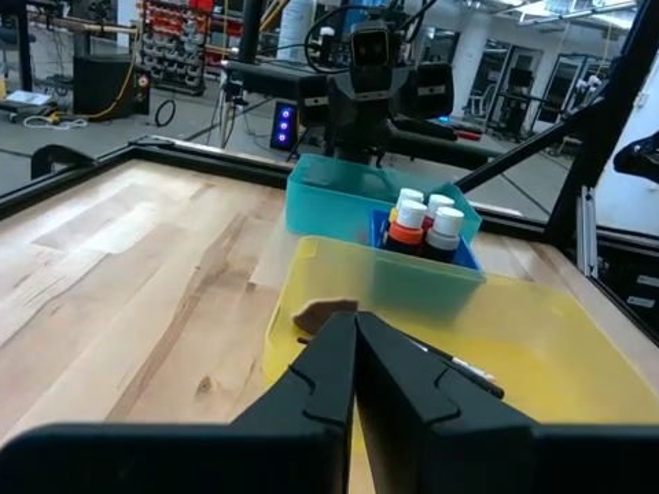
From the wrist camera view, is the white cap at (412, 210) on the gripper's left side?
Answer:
No.
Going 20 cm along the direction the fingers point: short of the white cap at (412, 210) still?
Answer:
Yes.
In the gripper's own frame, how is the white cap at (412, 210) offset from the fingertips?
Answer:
Right by 8.6 cm / down by 5.7 cm / forward by 33.2 cm.
